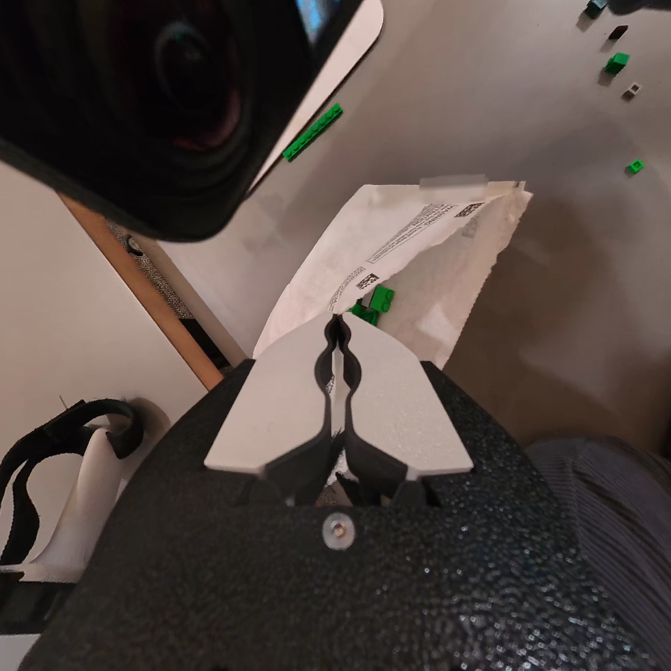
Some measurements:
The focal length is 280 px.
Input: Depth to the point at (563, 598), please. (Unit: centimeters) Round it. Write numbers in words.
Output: four centimetres
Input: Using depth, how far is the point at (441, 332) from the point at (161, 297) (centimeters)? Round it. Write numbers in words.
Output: twenty-four centimetres
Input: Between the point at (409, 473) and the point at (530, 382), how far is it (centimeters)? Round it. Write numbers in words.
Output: twenty-four centimetres
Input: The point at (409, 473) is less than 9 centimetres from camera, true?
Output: yes
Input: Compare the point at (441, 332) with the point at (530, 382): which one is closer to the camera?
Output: the point at (441, 332)
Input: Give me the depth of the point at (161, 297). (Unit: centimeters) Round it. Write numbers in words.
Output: twenty-five centimetres
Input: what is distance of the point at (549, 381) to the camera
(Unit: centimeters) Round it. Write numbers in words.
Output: twenty-four centimetres
